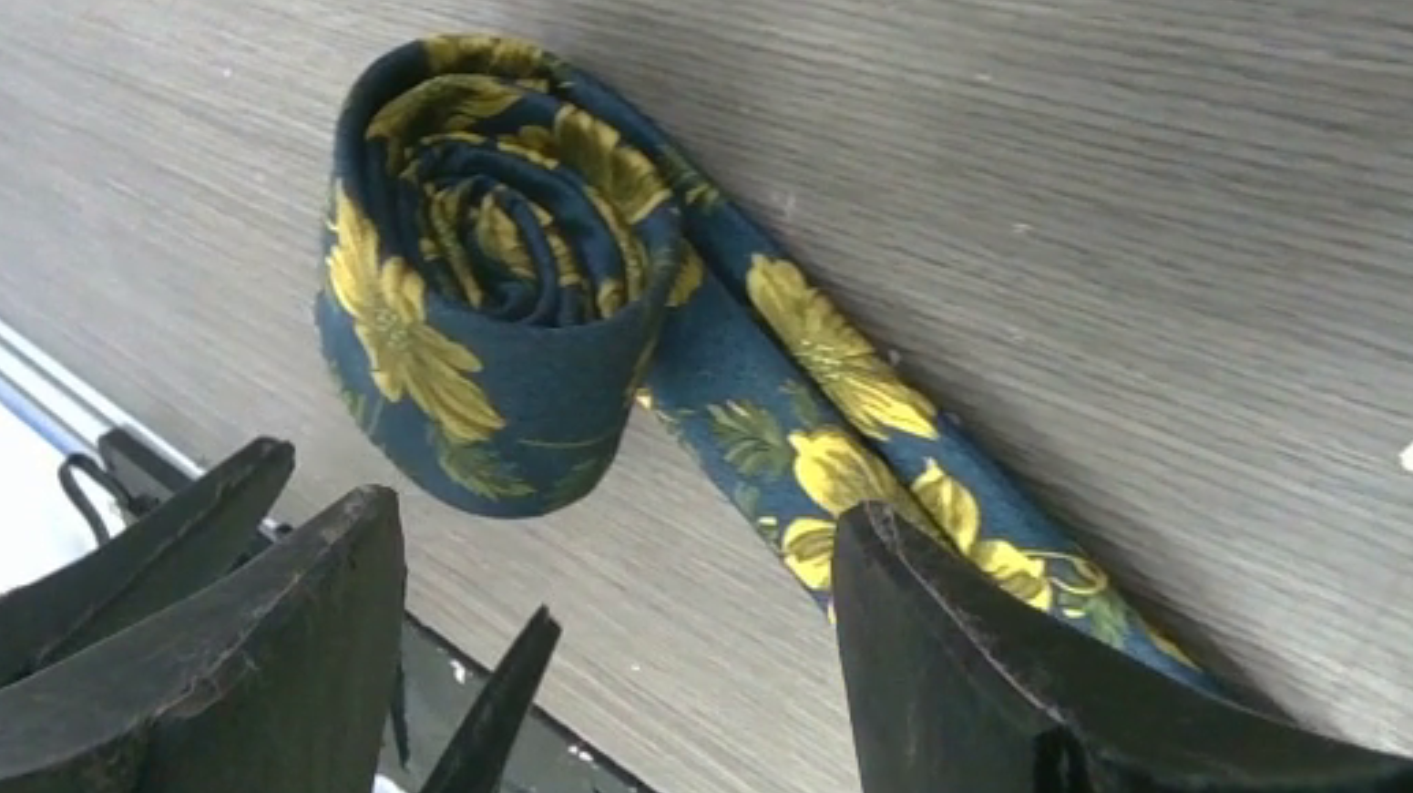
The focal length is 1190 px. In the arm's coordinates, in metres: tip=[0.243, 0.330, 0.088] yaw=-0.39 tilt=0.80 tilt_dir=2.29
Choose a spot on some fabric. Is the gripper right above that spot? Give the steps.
Fabric: pixel (553, 277)
Going straight down, the gripper lands at: (933, 310)
Error right in the picture ≈ -0.052 m
Error up in the picture ≈ 0.002 m
Picture right, in the arm's axes = (cos(yaw), sin(yaw)) = (cos(-0.39), sin(-0.39)) = (0.925, -0.380)
Picture up, in the arm's axes = (-sin(yaw), cos(yaw)) = (0.380, 0.925)
Move = error right × picture right + error up × picture up = -0.052 × (0.925, -0.380) + 0.002 × (0.380, 0.925) = (-0.047, 0.022) m
Target = tip + move = (0.243, 0.330) + (-0.047, 0.022) = (0.196, 0.352) m
Length of the move = √((-0.047)² + 0.022²) = 0.052 m
Lined up (within 0.02 m)? 0.052 ≥ 0.02, so no
